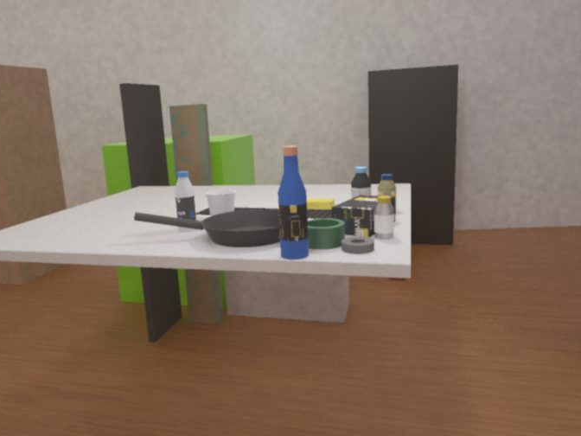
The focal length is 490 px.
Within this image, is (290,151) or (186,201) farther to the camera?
(186,201)

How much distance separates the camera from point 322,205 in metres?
1.47

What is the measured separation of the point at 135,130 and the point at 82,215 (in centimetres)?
70.3

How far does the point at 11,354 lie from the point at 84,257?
1534 mm

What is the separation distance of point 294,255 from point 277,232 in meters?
0.12

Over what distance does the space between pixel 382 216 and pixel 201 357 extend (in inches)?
54.56

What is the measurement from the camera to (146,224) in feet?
4.60

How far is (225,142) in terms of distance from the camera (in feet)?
8.47

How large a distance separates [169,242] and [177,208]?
4.81 inches

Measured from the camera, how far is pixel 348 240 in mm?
1071

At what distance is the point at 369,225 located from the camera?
115.6cm

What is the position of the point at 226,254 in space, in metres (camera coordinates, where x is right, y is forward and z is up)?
(-0.142, 1.072, -0.081)

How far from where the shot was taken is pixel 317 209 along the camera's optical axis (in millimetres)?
1417

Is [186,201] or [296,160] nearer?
[296,160]

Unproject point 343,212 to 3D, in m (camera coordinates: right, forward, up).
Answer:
(0.127, 1.184, 0.014)

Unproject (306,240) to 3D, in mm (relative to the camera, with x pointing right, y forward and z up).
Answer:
(33, 1023, -46)

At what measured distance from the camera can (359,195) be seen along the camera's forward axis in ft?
4.49

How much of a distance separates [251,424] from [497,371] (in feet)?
3.35

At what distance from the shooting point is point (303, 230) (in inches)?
39.84

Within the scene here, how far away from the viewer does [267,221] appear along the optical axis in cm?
130.2
